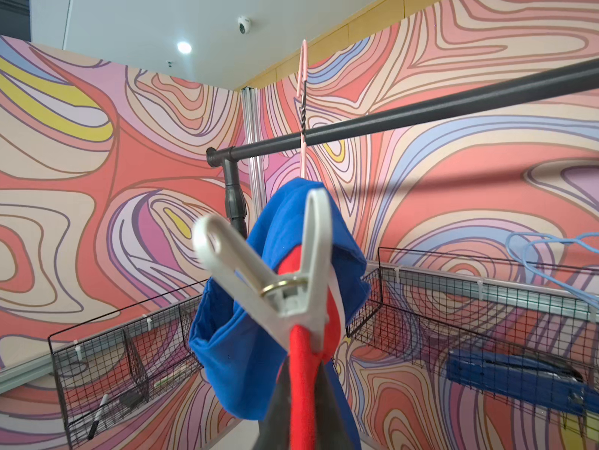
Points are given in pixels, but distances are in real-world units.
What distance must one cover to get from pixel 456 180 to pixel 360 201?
21.6 cm

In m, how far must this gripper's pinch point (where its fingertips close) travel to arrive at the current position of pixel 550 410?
0.396

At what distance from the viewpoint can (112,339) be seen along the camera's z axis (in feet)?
1.849

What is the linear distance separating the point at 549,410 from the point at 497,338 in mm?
185

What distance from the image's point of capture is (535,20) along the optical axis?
378 mm

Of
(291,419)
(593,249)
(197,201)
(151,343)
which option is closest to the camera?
(291,419)

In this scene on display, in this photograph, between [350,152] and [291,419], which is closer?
[291,419]

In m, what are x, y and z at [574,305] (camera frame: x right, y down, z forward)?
(0.421, 0.114, 0.373)

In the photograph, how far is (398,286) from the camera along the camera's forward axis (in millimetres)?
587

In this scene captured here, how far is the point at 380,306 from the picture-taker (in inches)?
24.49

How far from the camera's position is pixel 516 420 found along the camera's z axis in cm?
46.5

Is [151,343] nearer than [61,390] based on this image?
No

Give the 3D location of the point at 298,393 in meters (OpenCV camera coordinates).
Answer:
(0.000, 0.043, 0.069)

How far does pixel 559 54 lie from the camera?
0.365 meters

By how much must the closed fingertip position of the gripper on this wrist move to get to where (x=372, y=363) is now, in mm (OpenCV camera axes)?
(193, 298, 577)

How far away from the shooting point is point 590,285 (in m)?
0.371

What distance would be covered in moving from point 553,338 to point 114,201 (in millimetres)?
892

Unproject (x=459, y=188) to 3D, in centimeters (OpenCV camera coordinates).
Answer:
(31.2, -6.7, 48.1)

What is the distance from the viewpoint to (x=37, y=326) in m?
0.502

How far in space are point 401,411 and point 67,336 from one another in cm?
77.5

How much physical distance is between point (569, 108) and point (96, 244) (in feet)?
2.933

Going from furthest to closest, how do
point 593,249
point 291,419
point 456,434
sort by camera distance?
point 456,434, point 593,249, point 291,419

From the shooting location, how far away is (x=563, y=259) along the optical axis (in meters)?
0.390

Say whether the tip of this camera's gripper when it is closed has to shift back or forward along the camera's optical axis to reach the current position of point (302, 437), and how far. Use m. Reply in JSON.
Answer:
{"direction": "back", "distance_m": 0.036}

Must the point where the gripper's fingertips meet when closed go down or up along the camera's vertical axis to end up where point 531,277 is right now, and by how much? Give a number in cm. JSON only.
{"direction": "down", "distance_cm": 3.3}

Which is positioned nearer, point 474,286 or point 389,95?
point 474,286

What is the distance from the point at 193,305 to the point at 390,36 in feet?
2.522
